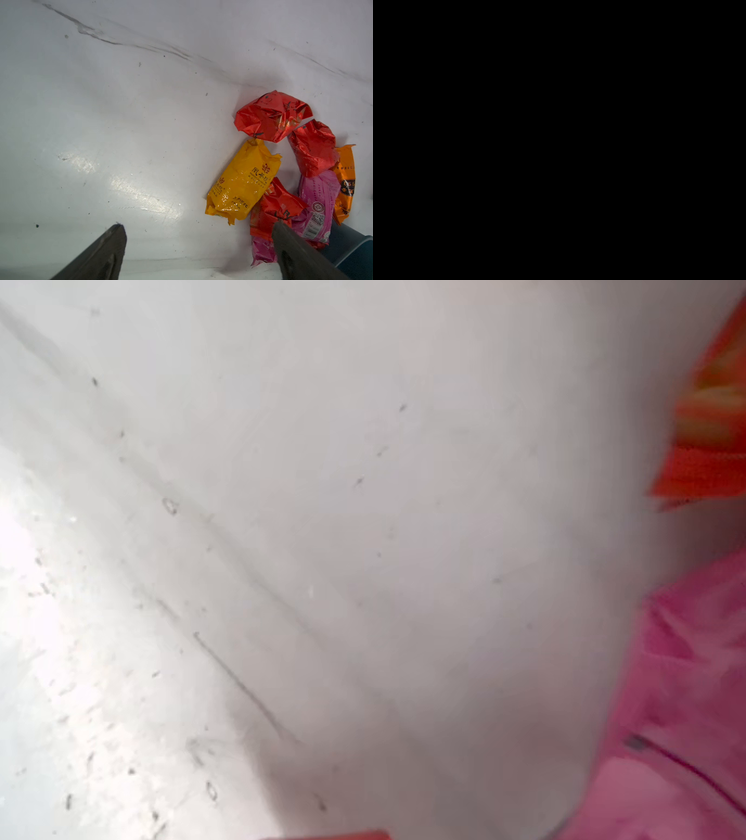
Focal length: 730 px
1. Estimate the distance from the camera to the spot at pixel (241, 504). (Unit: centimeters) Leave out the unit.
13.4
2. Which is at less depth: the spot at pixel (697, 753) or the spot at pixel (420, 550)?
spot at pixel (697, 753)
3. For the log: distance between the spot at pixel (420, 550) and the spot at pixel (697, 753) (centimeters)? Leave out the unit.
5.5
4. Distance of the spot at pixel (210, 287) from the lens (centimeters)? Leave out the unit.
12.9
